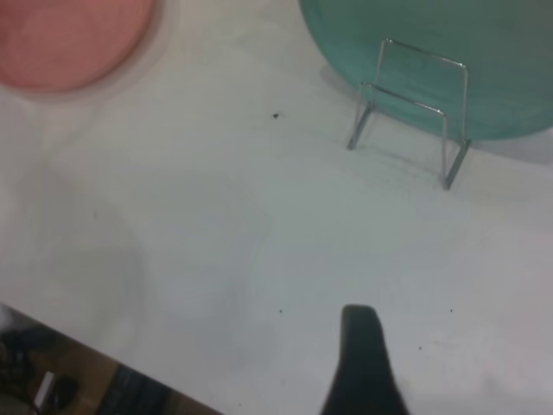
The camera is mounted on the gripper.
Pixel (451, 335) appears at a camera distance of 382 millimetres.
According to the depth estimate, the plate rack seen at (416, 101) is 423 millimetres from the camera.
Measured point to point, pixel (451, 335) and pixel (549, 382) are 69 millimetres apart.
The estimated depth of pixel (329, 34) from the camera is 411 millimetres.
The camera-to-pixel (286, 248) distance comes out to 428 millimetres.
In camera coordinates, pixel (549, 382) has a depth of 360 millimetres.
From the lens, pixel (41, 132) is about 515 millimetres away.
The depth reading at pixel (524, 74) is 349 millimetres.
